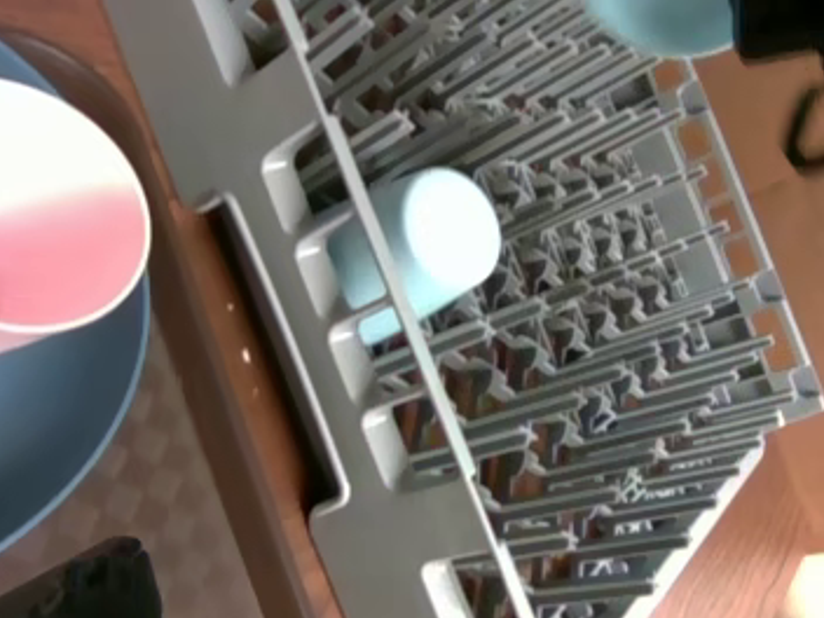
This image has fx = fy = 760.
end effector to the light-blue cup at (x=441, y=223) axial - 0.248 m
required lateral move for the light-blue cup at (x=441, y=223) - Left
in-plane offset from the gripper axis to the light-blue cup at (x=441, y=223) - Left: 0.031 m; down: 0.044 m
